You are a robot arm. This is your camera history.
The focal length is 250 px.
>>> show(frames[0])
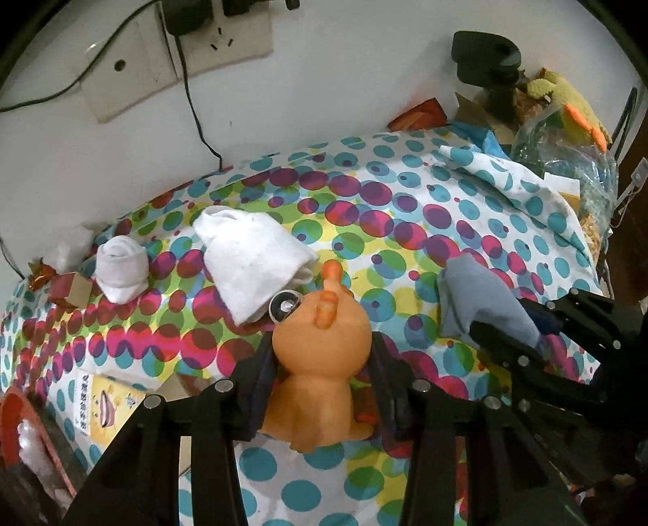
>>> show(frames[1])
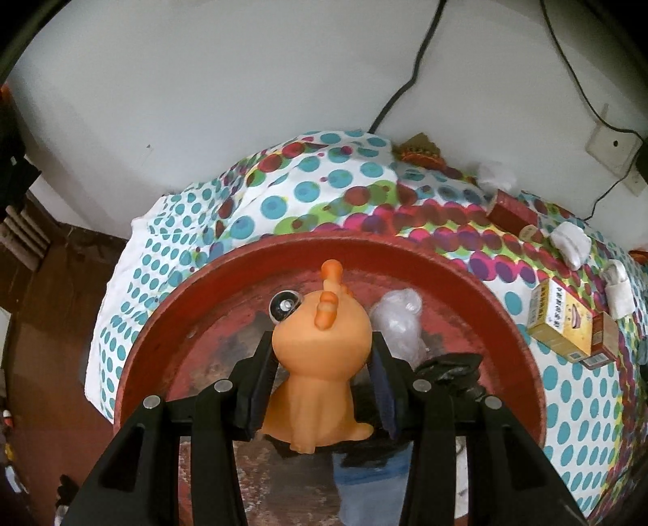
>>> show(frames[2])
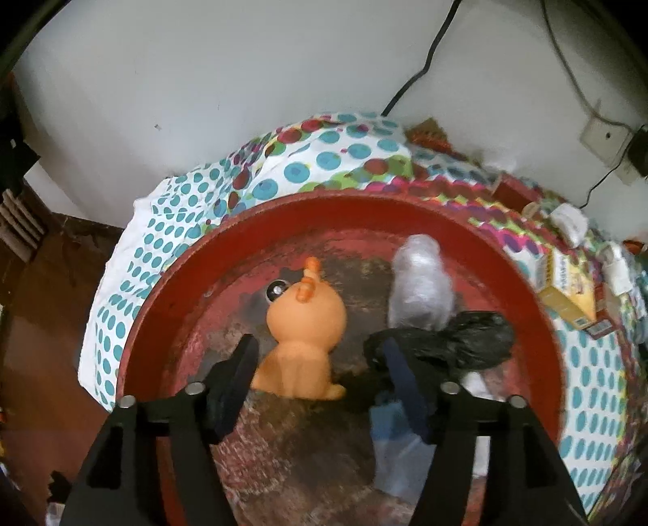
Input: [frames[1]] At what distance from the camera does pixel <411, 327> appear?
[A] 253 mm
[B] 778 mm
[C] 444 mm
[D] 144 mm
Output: [D]
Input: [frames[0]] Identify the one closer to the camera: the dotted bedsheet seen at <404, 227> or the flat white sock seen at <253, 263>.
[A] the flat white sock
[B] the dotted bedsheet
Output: [A]
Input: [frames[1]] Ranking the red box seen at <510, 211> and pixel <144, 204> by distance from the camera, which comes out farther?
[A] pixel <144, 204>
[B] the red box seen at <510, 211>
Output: [A]
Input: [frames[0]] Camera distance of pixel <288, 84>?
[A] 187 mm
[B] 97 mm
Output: [A]
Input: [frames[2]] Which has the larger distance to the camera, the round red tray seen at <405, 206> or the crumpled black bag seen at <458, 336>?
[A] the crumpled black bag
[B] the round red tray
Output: [B]
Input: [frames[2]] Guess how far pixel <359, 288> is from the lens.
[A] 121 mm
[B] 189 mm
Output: [B]
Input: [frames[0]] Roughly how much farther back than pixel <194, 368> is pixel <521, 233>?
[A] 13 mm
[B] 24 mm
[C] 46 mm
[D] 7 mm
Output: [C]
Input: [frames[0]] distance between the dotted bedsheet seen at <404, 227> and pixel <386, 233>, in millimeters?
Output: 18 mm
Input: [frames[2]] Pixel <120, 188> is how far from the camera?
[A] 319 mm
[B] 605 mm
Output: [B]
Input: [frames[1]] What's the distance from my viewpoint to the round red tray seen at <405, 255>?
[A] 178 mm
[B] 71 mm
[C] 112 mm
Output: [A]
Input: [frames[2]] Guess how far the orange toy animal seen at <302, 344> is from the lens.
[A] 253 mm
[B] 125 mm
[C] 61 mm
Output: [B]
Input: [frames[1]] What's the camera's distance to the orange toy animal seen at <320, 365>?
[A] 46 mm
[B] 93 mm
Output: [B]
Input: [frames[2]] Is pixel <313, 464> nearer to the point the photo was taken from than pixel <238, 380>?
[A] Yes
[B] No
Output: [B]
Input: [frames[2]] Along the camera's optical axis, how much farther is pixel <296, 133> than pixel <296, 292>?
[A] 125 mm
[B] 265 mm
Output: [A]
